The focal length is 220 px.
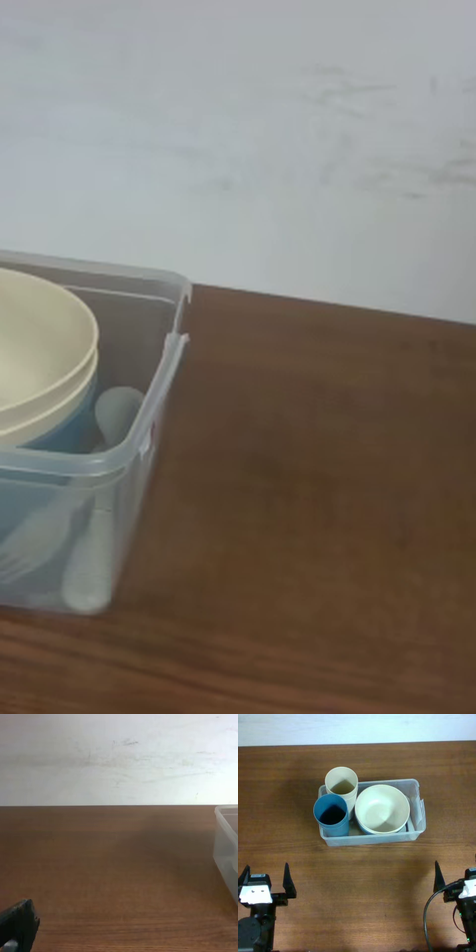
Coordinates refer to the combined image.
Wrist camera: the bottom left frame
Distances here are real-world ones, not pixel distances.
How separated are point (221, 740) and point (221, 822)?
326 mm

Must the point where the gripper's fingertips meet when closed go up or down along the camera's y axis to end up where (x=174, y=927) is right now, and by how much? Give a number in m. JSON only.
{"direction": "down", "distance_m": 0.090}

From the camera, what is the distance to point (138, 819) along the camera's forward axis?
21.65 inches

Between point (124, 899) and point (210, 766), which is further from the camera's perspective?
point (210, 766)

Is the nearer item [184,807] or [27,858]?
[27,858]

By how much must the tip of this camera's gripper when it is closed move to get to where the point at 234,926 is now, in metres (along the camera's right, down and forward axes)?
(0.142, 0.089, 0.170)

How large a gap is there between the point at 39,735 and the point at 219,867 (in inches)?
21.11

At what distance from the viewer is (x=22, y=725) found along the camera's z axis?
1.864ft

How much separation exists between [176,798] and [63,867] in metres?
0.38

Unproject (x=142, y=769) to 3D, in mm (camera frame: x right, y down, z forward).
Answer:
(65, -175, 585)

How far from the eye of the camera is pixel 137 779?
600 mm

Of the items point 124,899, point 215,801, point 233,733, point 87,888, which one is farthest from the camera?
point 215,801

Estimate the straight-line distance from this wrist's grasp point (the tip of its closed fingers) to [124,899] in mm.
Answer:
237

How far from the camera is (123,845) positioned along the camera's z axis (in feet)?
1.47

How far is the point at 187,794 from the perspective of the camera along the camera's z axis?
0.60 meters

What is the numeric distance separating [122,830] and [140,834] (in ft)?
0.15

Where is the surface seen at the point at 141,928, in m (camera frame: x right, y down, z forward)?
(0.030, 0.125, 0.278)

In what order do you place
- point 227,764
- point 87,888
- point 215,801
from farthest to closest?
point 215,801 → point 227,764 → point 87,888

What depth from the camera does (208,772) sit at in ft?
1.86

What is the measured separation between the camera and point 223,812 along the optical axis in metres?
0.34

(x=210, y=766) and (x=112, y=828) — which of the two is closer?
(x=112, y=828)

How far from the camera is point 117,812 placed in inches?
23.22

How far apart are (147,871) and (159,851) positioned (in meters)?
0.07

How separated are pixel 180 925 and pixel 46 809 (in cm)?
50.3

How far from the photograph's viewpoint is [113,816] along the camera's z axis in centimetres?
57.0

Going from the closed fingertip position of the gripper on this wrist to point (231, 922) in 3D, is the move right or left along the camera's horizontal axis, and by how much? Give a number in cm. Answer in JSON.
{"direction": "right", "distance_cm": 14.1}

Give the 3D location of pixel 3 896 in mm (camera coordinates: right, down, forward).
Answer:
(-178, 99, 350)
